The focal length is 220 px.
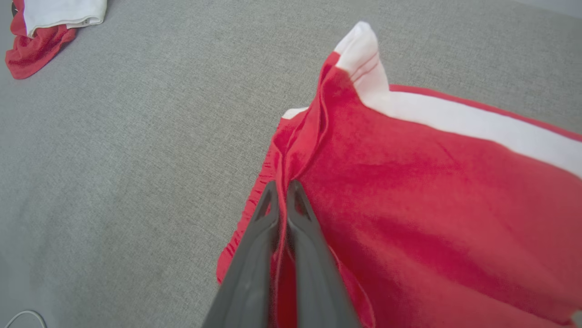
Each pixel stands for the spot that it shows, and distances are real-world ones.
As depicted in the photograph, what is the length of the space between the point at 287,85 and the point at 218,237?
132 mm

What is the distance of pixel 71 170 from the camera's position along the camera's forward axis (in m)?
0.21

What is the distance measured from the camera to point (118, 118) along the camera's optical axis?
0.21 meters

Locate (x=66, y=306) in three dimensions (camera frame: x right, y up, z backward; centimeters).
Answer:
(-19.3, -10.6, -17.7)

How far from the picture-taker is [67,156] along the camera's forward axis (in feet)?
0.70

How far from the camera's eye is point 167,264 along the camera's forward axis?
16.3cm

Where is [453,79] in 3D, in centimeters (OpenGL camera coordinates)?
(12.1, 7.7, -16.5)

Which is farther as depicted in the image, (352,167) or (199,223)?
(199,223)

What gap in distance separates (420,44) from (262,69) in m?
0.14

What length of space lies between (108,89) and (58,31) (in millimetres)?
166

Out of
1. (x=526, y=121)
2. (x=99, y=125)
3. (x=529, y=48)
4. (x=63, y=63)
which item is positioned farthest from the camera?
(x=63, y=63)

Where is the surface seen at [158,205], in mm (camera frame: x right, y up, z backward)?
(-108, -19, -177)

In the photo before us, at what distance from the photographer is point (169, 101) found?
0.20 meters

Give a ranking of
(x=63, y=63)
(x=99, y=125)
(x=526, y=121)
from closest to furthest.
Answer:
(x=526, y=121), (x=99, y=125), (x=63, y=63)

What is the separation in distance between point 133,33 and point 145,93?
103 millimetres

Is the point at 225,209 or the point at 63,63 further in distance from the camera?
the point at 63,63

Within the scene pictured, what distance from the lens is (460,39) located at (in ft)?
0.59

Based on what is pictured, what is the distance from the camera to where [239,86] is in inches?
7.63

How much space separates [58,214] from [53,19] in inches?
10.55

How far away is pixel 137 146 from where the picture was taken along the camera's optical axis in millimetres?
195

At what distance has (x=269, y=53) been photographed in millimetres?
201

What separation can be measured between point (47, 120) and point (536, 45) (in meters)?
0.48

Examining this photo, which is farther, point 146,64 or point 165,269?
point 146,64
